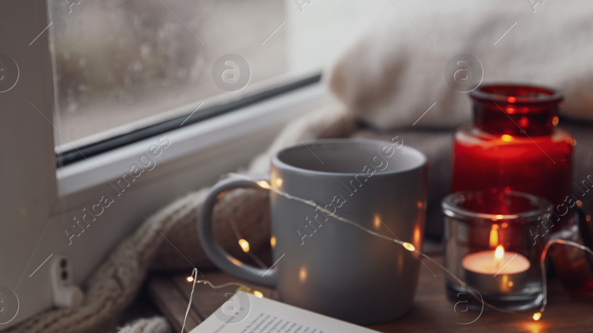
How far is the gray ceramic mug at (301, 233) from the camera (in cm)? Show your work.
Edge pixels: (196, 227), (424, 227)
Actual size ≈ 17.9 cm
Apparent size = 424 − 196 = 228 px
Focal length ≈ 790 px
Distance from the camera = focal length × actual size ÷ apparent size = 790 × 17.9 ÷ 228 = 62.0 cm
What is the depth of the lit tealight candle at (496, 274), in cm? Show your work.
Edge pixels: (461, 264), (530, 264)
Actual size ≈ 5.7 cm
Apparent size = 530 − 461 = 69 px
Distance from the camera = focal length × actual size ÷ apparent size = 790 × 5.7 ÷ 69 = 65.3 cm
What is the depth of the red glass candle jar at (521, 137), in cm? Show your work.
Edge pixels: (453, 142), (575, 142)
Actual size ≈ 11.1 cm
Apparent size = 575 − 453 = 122 px
Distance from the camera = focal length × actual size ÷ apparent size = 790 × 11.1 ÷ 122 = 71.9 cm
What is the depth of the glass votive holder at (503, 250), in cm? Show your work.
Edge pixels: (506, 191), (506, 309)
Actual size ≈ 9.8 cm
Apparent size = 309 − 191 = 118 px
Distance from the camera = focal length × actual size ÷ apparent size = 790 × 9.8 ÷ 118 = 65.6 cm
